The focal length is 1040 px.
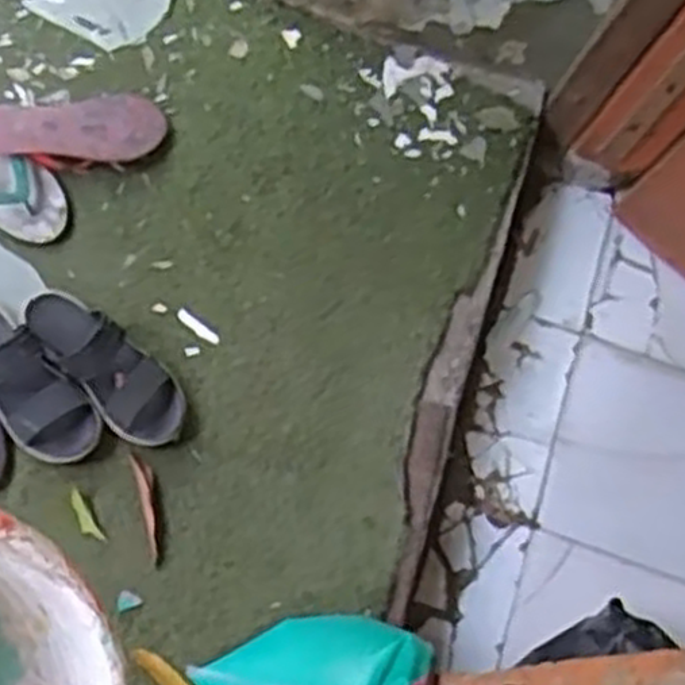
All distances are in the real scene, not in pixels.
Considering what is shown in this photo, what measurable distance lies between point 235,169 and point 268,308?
0.21 m

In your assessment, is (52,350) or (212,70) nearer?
(52,350)

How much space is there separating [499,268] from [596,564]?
17.20 inches

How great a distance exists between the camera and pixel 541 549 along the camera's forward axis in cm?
144.6

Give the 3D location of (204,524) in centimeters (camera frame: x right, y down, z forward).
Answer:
(-17.1, 22.6, 127.1)

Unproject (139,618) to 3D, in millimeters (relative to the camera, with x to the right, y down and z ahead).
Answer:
(-242, 329, 1216)

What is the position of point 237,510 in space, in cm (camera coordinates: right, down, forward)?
(-13.1, 20.9, 128.1)

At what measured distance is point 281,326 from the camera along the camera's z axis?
1377mm

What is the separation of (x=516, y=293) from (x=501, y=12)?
40.3 centimetres

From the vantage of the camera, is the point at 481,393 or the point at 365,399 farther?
the point at 481,393

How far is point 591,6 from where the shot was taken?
1.41m

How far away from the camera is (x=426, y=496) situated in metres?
1.33

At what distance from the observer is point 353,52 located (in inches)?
60.80

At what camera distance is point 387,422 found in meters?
1.35

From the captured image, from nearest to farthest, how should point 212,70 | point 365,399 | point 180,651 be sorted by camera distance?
1. point 180,651
2. point 365,399
3. point 212,70

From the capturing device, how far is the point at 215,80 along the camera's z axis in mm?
1493

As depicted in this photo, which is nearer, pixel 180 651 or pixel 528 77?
pixel 180 651

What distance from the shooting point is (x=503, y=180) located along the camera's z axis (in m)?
1.52

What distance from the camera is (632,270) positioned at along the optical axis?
1.64m

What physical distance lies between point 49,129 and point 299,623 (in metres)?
0.71

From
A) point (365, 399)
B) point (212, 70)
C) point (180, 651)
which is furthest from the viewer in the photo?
point (212, 70)

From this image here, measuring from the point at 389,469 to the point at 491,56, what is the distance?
2.091ft

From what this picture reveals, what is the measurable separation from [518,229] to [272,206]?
0.40 metres
